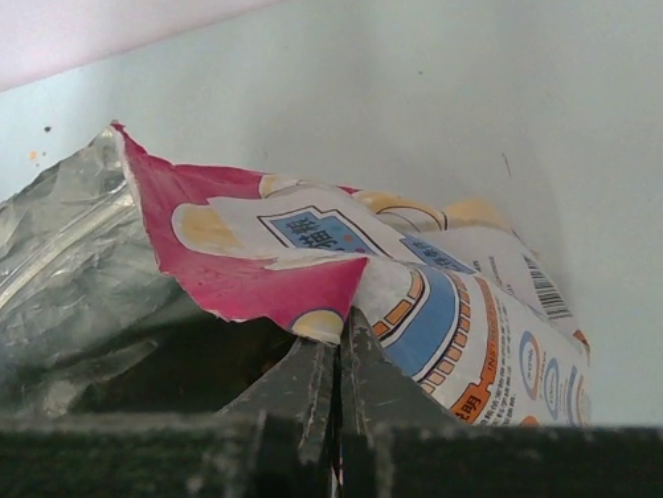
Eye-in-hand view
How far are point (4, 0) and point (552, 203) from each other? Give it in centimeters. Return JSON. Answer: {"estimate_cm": 67.1}
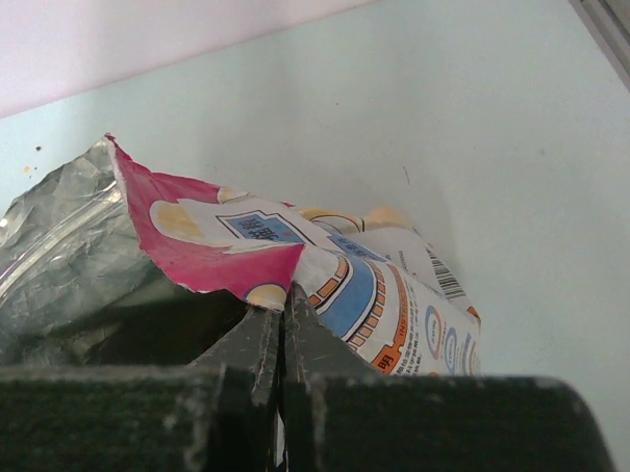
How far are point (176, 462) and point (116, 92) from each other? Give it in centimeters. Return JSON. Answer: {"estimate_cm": 78.2}
